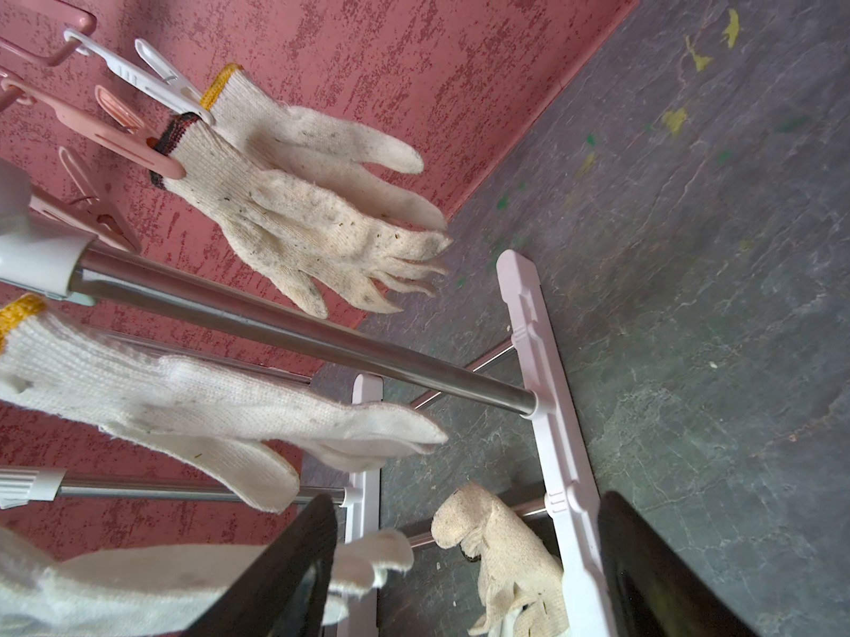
> For someone standing opposite the camera and facing it, is the white clip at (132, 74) to their left or right of the dirty glove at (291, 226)?
Right
> Hit the white clip from its left side, as seen in the image: would it move toward the picture's middle?
Yes
> From the camera's view, which side of the dirty glove, right or left, is nearer to the gripper?
Right
